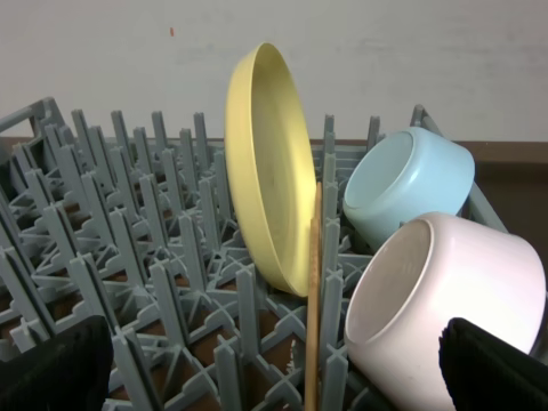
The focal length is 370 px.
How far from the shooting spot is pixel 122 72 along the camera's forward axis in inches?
22.85

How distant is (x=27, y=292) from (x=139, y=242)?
0.393ft

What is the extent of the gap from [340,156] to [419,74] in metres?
0.197

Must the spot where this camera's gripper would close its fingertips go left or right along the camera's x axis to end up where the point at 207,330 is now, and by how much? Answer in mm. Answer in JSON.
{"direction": "left", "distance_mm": 51}

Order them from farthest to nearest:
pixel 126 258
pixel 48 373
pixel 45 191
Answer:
pixel 45 191 > pixel 126 258 > pixel 48 373

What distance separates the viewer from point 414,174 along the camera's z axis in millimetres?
275

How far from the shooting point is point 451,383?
0.294 ft

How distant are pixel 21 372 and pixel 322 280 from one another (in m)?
0.212

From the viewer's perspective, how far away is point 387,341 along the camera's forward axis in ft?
0.575

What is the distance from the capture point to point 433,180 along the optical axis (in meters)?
0.274

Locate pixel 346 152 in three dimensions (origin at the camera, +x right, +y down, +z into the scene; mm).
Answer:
(97, -71, 495)

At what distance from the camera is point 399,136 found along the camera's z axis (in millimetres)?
322

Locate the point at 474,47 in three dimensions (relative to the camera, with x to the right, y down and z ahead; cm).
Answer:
(29.1, -23.0, 53.2)

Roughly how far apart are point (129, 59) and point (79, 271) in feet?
1.437

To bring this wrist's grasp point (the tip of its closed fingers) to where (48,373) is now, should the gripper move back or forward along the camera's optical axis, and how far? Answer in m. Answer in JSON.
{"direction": "back", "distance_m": 0.025}

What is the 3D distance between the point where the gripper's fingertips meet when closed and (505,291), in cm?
12.2

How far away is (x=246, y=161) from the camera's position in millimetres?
197

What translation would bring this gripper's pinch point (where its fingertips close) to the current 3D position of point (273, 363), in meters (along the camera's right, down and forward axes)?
(0.000, 0.079, 0.168)

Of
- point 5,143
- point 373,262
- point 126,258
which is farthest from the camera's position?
point 5,143

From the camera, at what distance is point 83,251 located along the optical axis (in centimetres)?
36.2

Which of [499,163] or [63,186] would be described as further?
[499,163]

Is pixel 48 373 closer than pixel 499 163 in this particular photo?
Yes

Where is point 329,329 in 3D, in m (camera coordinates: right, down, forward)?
(0.034, 0.076, 0.228)

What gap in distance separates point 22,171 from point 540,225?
608mm

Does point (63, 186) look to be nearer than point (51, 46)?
Yes

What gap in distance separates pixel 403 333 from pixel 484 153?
19.36 inches

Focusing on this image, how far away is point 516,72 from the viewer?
54.7 centimetres
